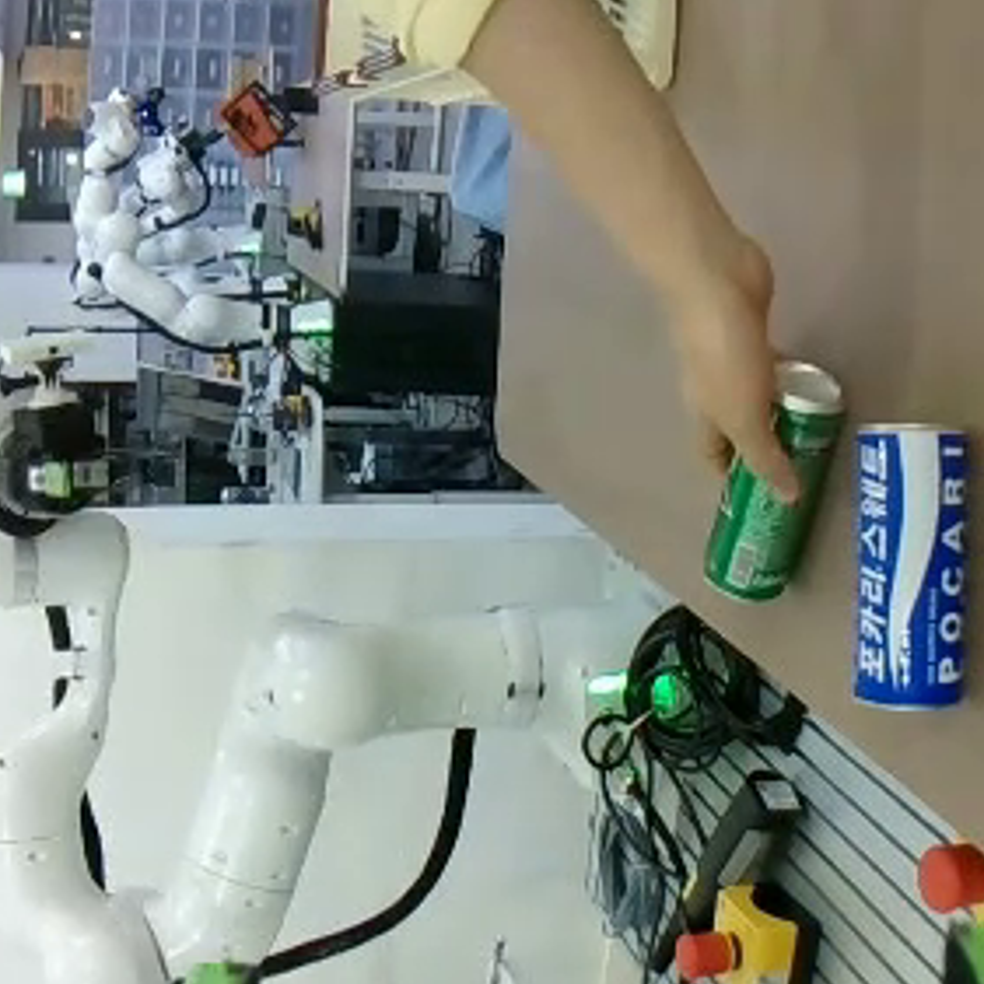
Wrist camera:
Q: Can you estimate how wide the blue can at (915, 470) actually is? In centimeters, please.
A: about 5.2 cm
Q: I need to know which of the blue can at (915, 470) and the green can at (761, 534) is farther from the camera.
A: the green can
